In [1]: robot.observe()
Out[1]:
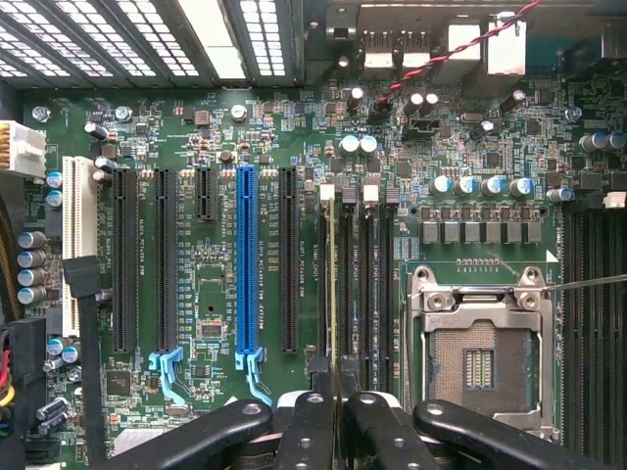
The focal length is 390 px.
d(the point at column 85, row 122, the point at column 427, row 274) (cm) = 19.1
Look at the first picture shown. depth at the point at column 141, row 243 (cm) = 19.5
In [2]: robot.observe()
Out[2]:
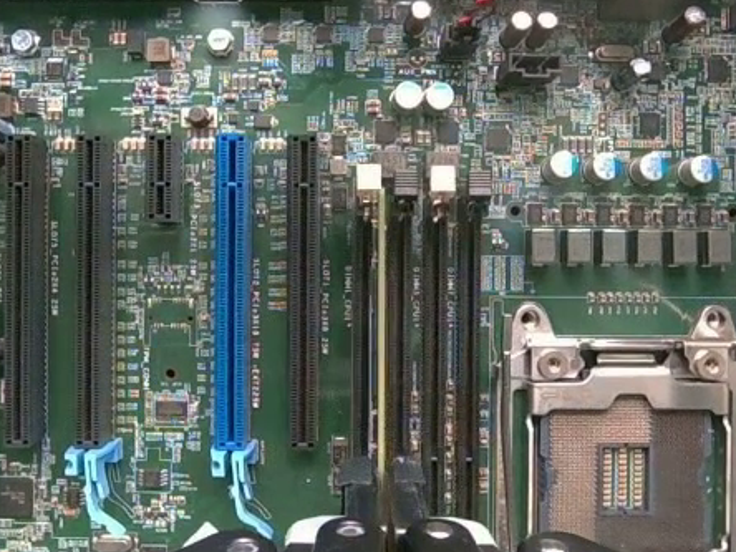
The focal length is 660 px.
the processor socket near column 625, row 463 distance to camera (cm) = 19.8
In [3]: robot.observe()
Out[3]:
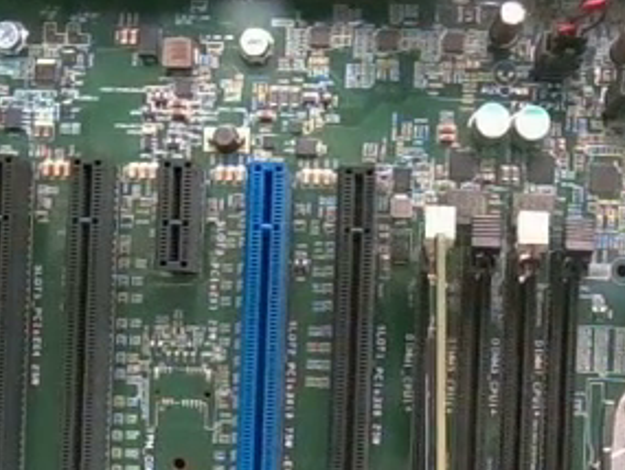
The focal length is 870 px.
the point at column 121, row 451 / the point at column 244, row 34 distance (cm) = 10.3
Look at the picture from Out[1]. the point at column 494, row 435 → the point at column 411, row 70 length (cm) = 15.9
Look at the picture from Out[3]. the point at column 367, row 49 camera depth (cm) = 21.1
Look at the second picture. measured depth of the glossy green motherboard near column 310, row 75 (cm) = 19.5
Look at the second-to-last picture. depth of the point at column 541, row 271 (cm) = 19.8
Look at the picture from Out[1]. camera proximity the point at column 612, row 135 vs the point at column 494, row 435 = point at column 494, row 435
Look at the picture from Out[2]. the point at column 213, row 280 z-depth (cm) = 19.4
